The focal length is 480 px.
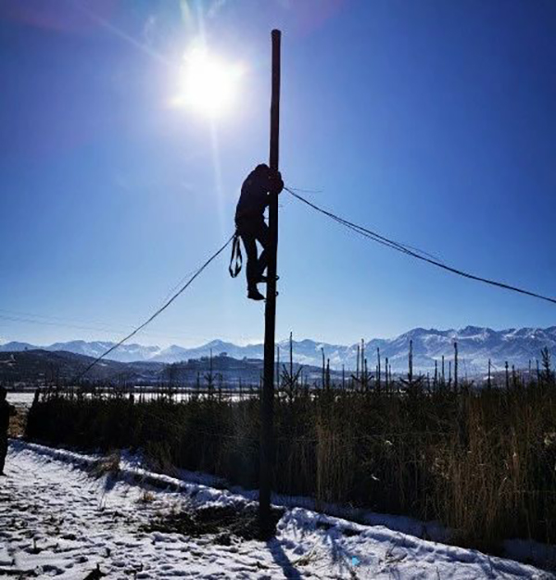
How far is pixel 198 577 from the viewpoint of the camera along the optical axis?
384 centimetres

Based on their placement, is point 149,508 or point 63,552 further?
point 149,508

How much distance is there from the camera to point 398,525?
5.71 m

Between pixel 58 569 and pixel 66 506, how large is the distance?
2.81m

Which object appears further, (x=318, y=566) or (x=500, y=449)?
(x=500, y=449)

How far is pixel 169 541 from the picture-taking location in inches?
190

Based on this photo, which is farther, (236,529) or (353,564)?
(236,529)

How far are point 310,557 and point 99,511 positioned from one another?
124 inches

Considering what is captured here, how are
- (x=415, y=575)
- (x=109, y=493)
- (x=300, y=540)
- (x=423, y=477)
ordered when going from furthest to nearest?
(x=109, y=493) > (x=423, y=477) > (x=300, y=540) > (x=415, y=575)

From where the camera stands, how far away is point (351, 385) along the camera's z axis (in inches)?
403

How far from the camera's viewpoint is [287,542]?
4922mm

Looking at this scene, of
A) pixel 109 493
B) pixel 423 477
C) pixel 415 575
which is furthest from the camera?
pixel 109 493

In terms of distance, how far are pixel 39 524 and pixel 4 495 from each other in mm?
2282

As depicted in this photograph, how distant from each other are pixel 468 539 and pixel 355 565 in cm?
122

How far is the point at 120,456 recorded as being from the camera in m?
11.8

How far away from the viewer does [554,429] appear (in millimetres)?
6000

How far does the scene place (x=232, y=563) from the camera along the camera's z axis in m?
4.21

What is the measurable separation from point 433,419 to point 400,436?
111cm

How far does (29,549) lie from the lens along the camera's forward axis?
441 cm

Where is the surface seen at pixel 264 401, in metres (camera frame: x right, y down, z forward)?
(-0.16, 1.29, 5.52)

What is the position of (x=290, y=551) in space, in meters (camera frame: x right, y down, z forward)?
(0.12, 2.57, 4.68)

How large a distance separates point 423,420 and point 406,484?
1487mm

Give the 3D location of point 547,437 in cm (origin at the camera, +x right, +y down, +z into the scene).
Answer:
(326, 179, 577)
